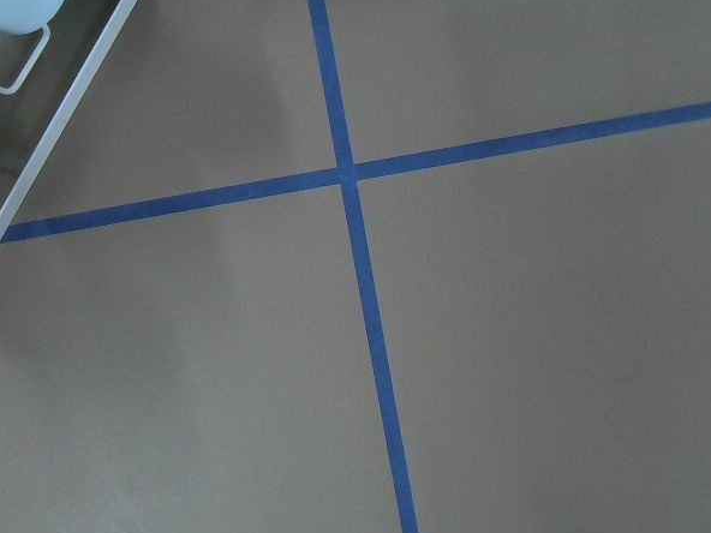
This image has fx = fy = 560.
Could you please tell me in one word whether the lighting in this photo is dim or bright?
Dim
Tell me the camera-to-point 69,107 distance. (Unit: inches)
Around 12.6 inches.
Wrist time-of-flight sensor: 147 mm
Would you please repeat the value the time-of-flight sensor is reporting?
147 mm
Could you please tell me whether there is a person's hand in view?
No, there isn't.
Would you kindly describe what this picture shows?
A plain greyish surface is crossed by two blue lines, with part of a pale-edged object holding a light-coloured rounded item at the top left.
